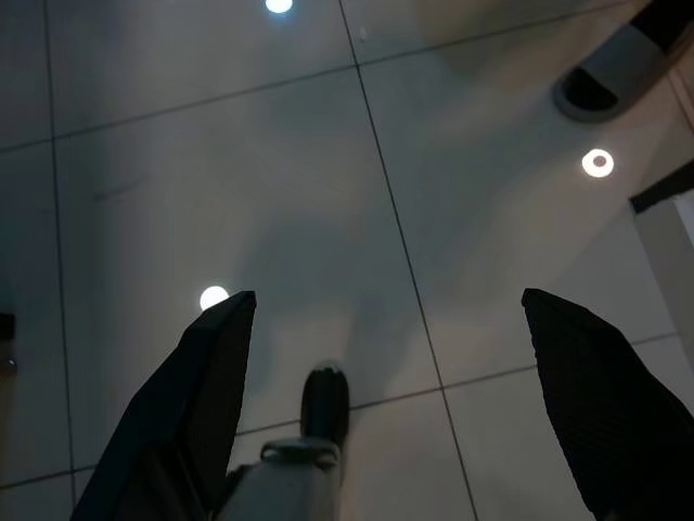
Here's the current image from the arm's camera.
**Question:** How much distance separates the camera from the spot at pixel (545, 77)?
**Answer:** 31.8in, roughly.

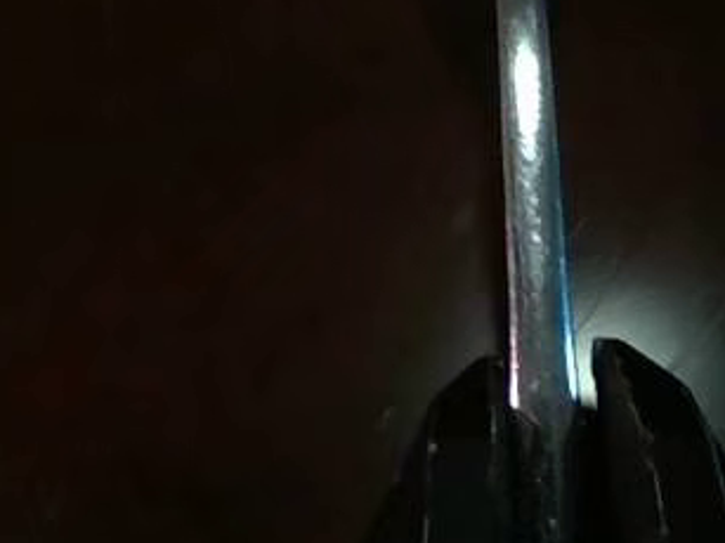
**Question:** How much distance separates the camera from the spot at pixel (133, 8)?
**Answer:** 6.0in, roughly.

